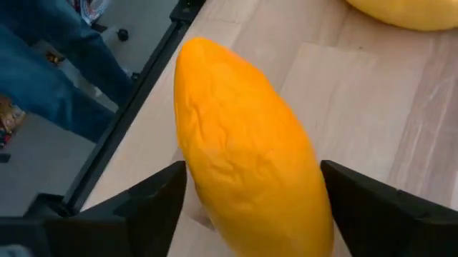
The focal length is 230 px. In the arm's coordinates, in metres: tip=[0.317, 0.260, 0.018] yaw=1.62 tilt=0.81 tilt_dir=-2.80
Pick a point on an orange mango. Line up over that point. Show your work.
Orange mango: pixel (246, 154)
Where the gripper would land: (252, 169)
Error right in the picture: about 0.005 m (measured in the arm's xy plane; from this camera angle, the point appears left of the landing spot)
Error up in the picture: about -0.003 m
Picture right, in the arm's axes = (cos(yaw), sin(yaw)) = (cos(1.62), sin(1.62)) = (-0.049, 0.999)
Picture up, in the arm's axes = (-sin(yaw), cos(yaw)) = (-0.999, -0.049)
Move = error right * picture right + error up * picture up = 0.005 * (-0.049, 0.999) + (-0.003) * (-0.999, -0.049) = (0.003, 0.005) m
Goal = tip + move = (0.317, 0.260) + (0.003, 0.005) = (0.320, 0.265) m
Distance to move = sqrt(0.003^2 + 0.005^2) = 0.006 m
Lined up before the move (within 0.02 m)? 0.006 < 0.02, so yes
